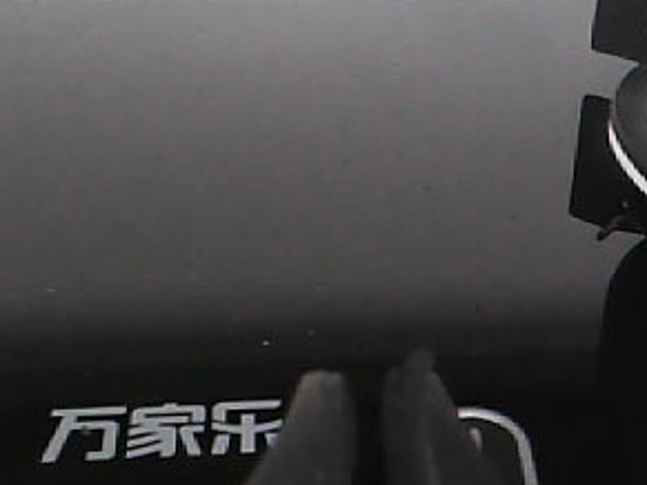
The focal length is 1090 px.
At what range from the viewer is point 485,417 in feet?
0.762

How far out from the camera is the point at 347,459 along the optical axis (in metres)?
0.094

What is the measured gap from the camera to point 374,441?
0.352 feet

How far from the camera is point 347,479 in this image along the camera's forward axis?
0.298 ft

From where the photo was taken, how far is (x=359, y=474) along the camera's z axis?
4.01 inches

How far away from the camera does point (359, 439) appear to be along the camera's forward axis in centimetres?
11.2

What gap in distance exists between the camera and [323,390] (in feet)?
0.345

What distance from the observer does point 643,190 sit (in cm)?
30.1
